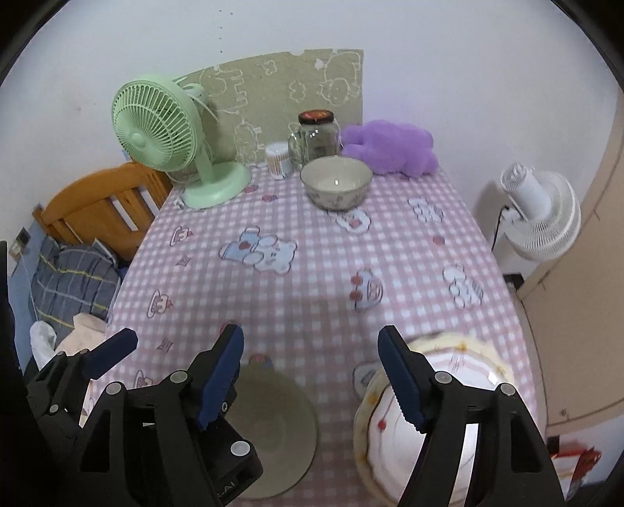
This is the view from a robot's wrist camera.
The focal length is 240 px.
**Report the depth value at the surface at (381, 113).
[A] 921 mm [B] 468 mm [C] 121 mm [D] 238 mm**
B

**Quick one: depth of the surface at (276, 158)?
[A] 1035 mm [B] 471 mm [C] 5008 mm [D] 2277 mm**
B

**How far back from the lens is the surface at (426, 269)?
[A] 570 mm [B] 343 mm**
B

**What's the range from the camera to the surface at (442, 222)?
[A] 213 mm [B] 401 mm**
B

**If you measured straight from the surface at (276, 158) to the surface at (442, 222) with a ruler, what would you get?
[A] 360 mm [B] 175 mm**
A

